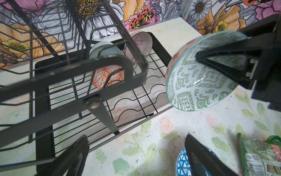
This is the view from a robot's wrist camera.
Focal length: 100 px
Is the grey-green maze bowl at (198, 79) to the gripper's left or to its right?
right
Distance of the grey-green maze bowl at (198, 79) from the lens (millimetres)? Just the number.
186
